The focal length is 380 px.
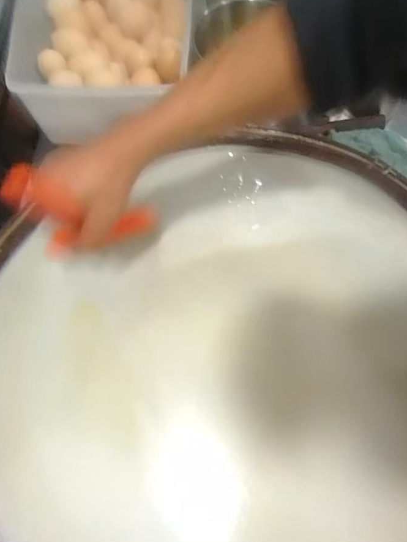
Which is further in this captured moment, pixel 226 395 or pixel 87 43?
pixel 87 43

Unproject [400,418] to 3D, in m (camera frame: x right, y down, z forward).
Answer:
(0.239, 0.182, 0.411)

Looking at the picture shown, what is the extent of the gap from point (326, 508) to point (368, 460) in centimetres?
7.3

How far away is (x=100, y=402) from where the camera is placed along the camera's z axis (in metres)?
0.466

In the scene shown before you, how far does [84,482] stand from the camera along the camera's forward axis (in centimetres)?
42.7

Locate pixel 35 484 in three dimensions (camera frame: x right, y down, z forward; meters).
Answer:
(-0.176, 0.237, 0.418)

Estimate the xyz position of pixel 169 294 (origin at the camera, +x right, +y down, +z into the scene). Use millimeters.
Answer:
(-36, 37, 490)

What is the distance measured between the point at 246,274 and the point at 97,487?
0.990 ft

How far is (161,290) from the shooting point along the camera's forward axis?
0.491 meters

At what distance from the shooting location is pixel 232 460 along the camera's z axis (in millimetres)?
429

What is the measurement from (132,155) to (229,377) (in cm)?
27.2

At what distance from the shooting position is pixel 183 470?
16.81 inches

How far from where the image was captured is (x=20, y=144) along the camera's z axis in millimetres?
1023

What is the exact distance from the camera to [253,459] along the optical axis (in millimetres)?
429

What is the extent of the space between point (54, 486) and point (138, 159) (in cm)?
35.5

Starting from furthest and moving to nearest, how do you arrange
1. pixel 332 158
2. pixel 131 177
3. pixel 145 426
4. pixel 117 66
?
pixel 117 66
pixel 332 158
pixel 145 426
pixel 131 177

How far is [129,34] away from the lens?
0.683 m

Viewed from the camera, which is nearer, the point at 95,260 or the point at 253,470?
the point at 253,470

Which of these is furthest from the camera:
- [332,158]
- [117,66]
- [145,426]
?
[117,66]

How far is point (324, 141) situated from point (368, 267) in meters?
0.185

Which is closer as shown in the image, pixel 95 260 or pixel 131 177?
pixel 131 177

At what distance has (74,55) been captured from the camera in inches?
24.70

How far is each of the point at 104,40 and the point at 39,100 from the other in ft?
0.580
